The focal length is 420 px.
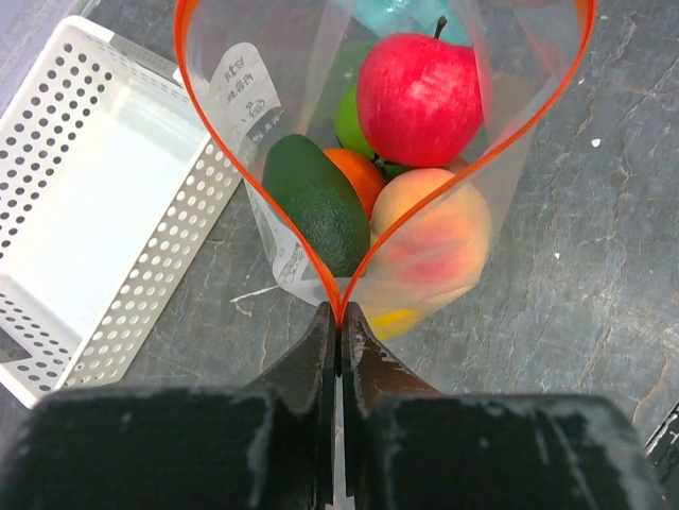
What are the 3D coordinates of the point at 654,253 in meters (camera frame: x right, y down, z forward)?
(0.234, -0.001, 0.311)

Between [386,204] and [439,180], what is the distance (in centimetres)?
3.2

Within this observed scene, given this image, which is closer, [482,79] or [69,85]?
[482,79]

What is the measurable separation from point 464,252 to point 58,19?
1.854ft

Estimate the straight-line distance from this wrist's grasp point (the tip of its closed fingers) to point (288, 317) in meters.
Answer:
0.231

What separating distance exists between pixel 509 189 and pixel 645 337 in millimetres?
149

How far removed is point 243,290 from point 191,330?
0.065 meters

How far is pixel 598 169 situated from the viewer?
1.080 feet

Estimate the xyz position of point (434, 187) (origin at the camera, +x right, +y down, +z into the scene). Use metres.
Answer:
(0.048, -0.036, 0.226)

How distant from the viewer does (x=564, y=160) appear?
0.336 meters

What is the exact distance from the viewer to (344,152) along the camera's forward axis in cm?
28.2

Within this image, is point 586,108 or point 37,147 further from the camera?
point 37,147

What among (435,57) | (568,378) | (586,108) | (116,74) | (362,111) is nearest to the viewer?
(435,57)

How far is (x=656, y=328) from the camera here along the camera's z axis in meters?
0.303

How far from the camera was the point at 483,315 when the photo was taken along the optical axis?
0.333 metres

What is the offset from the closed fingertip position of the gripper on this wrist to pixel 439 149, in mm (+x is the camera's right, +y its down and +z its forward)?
(55, -78, 83)

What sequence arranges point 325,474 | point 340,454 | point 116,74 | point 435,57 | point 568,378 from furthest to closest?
point 116,74, point 568,378, point 435,57, point 340,454, point 325,474

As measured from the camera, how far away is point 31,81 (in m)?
0.379

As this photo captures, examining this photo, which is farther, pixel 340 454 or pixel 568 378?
pixel 568 378

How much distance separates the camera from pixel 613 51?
34.0 centimetres

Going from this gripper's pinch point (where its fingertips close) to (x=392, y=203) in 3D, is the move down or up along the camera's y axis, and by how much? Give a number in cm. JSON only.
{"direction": "up", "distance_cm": 4.8}

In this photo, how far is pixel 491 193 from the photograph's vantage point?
346 mm

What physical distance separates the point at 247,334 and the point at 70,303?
204mm

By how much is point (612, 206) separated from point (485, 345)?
0.486ft

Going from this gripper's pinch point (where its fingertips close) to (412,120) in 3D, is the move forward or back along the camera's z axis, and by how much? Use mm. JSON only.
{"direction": "forward", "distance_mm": 71}

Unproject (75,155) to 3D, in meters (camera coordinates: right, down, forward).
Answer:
(-0.294, -0.107, 0.445)

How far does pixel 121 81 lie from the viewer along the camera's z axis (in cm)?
44.5
